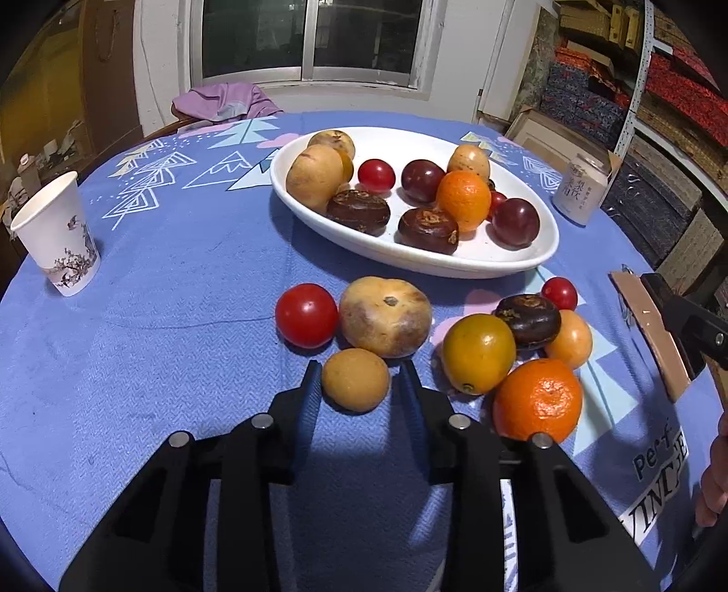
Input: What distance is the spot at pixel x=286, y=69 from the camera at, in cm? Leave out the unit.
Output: 94.7
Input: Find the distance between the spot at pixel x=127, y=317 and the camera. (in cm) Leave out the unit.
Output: 13.4
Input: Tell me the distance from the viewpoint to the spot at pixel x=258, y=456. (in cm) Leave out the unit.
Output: 6.4
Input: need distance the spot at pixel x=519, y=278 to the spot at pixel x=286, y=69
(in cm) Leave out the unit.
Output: 138.1
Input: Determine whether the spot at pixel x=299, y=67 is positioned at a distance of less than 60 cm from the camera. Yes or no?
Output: no
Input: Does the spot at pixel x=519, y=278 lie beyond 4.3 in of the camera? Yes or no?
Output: yes
